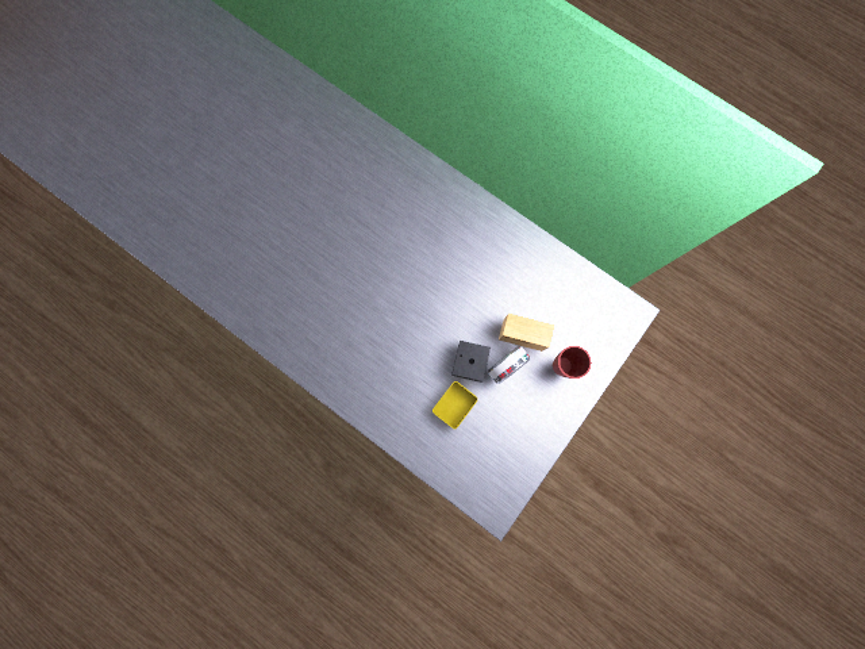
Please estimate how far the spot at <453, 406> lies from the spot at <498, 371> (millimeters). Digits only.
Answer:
129
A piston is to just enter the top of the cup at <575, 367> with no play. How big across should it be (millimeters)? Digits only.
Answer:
56
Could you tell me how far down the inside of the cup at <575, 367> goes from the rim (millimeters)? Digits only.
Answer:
92
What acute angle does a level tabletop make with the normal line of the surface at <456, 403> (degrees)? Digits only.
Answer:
90
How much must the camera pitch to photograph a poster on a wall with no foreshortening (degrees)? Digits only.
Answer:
81
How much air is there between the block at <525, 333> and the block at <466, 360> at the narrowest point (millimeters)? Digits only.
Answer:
29
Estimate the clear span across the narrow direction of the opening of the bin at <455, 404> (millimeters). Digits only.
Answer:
57
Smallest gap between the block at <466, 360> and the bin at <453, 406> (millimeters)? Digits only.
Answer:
10
